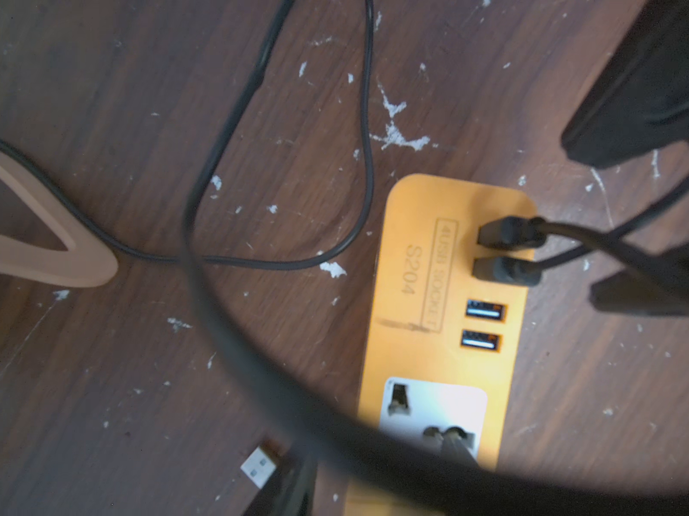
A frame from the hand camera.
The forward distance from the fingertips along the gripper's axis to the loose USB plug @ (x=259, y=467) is 0.6 in.
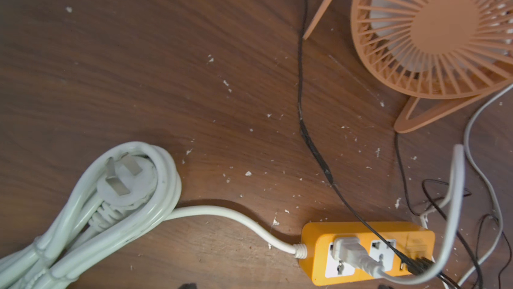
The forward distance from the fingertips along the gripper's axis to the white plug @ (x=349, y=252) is 2.6 in.
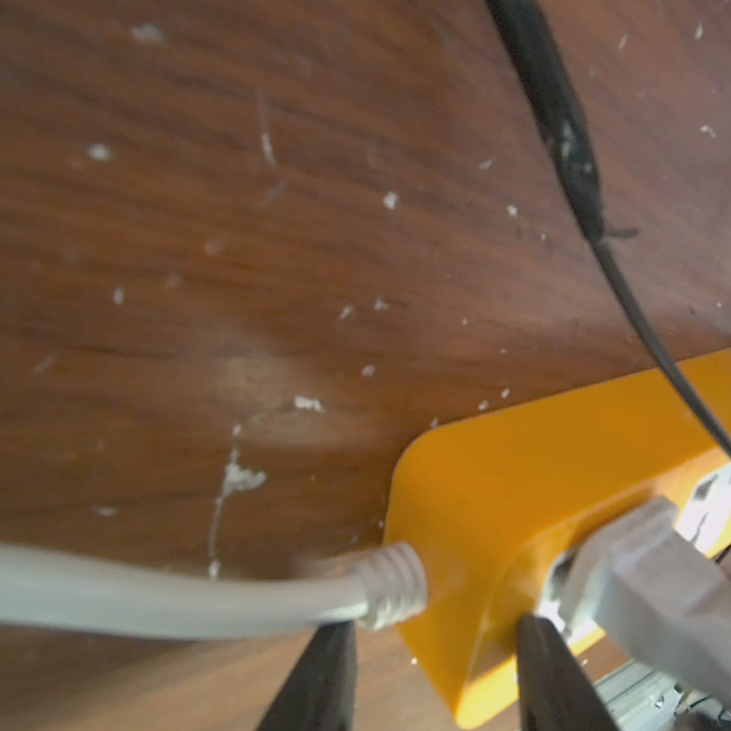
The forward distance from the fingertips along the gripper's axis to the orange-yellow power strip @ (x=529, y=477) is 0.5 in.
